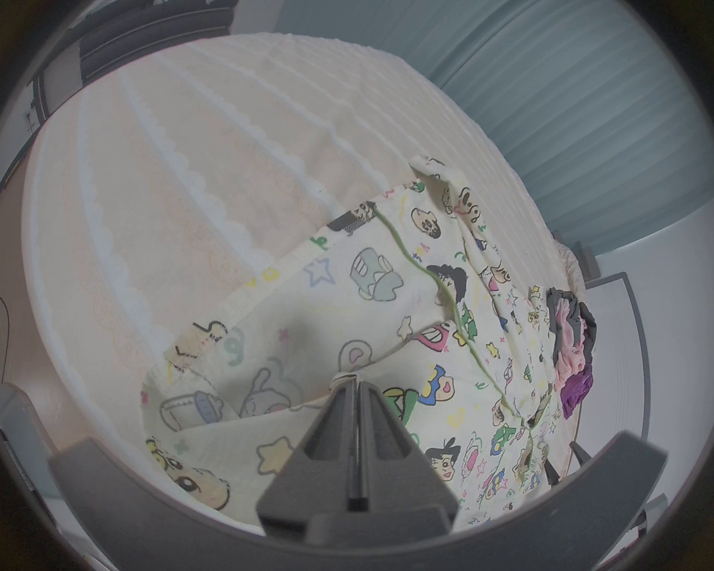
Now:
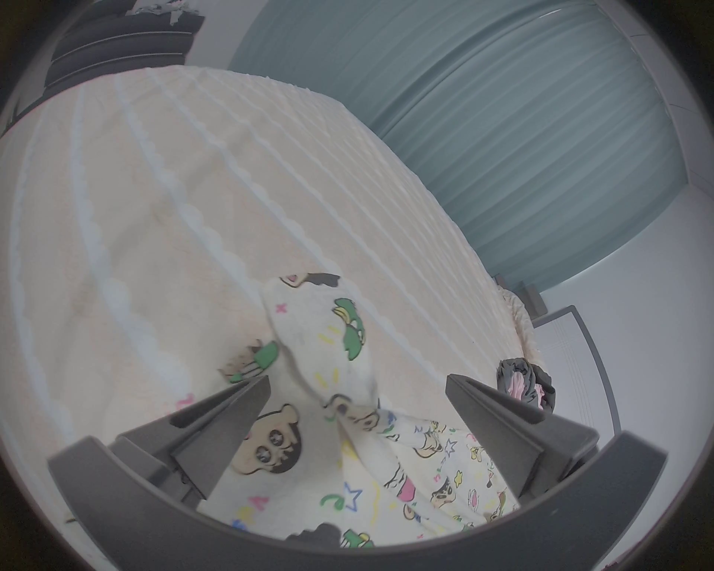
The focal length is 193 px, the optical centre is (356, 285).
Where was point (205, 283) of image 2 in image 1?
[384, 150]
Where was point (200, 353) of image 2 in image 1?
[391, 174]
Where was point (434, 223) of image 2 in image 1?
[495, 163]
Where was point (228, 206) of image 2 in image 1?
[378, 121]
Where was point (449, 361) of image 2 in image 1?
[509, 249]
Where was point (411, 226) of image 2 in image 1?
[476, 158]
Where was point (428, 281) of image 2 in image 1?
[492, 196]
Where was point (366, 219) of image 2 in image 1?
[447, 145]
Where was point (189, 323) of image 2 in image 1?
[383, 162]
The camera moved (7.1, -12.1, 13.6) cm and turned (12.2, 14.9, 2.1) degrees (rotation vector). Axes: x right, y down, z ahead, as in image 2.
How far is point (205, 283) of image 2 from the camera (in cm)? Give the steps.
In image 1: (384, 150)
Lens distortion: too large to triangulate
Estimated depth ≈ 10.9 cm
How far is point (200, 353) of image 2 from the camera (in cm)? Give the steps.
In image 1: (391, 174)
Lens distortion: too large to triangulate
Estimated depth ≈ 9.0 cm
